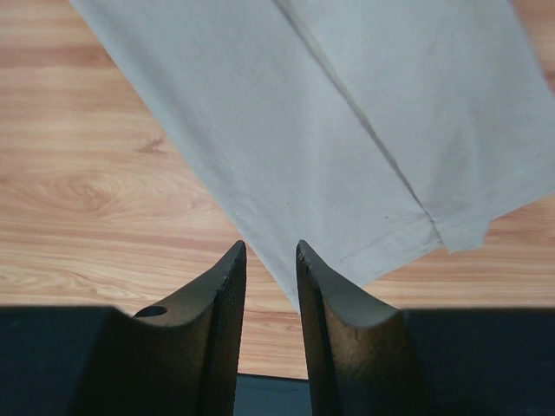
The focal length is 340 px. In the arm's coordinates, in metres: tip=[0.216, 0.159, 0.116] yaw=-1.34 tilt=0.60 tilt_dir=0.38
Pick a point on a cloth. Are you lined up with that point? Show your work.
Cloth: pixel (368, 130)
Spot straight below the gripper: (287, 195)
Offset right in the picture ≈ 0.055 m
Offset up in the picture ≈ 0.048 m
Picture right, in the arm's axes = (cos(yaw), sin(yaw)) = (cos(-1.34), sin(-1.34)) = (0.229, -0.973)
Picture up, in the arm's axes = (-sin(yaw), cos(yaw)) = (0.973, 0.229)
Move = offset right × picture right + offset up × picture up = 0.055 × (0.229, -0.973) + 0.048 × (0.973, 0.229) = (0.059, -0.043) m
Goal = tip + move = (0.216, 0.159) + (0.059, -0.043) = (0.275, 0.116) m
Distance to move = √(0.059² + (-0.043)²) = 0.073 m
Lined up (within 0.02 m)? 0.073 ≥ 0.02, so no
